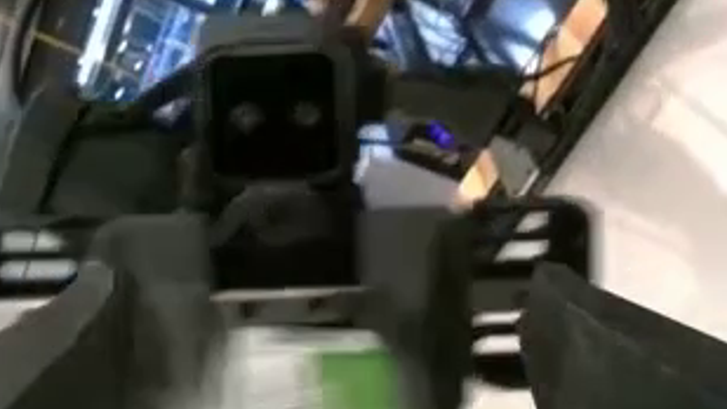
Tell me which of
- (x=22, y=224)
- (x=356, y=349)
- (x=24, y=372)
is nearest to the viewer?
(x=24, y=372)

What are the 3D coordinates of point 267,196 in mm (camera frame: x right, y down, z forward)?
(-30, -3, 232)

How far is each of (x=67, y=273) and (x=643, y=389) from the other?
0.181 metres

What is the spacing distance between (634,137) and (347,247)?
61.0 cm

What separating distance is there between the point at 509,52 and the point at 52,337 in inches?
115.54

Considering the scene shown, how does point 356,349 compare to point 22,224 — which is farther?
point 22,224

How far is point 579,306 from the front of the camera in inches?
3.72

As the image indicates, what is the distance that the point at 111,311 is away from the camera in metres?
0.088

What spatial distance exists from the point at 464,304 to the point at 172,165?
5.62 inches

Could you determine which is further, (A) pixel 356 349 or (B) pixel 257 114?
(B) pixel 257 114

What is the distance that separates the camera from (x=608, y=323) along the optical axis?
9.0 cm

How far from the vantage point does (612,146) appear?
0.806 m

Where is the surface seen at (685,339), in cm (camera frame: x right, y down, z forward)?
(3.3, 1.4, 8.6)

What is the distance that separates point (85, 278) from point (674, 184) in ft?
2.230

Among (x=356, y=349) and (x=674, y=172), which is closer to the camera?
(x=356, y=349)

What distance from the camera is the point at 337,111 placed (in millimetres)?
239

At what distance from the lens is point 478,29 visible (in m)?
3.042

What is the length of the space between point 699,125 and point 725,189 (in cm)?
7.4

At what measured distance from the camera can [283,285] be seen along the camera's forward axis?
228 mm

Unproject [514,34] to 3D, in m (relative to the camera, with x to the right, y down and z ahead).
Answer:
(0.543, -0.635, 2.901)

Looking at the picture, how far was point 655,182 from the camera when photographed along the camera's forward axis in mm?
728

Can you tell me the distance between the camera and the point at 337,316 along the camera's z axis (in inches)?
8.91

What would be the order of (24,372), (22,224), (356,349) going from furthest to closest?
(22,224), (356,349), (24,372)
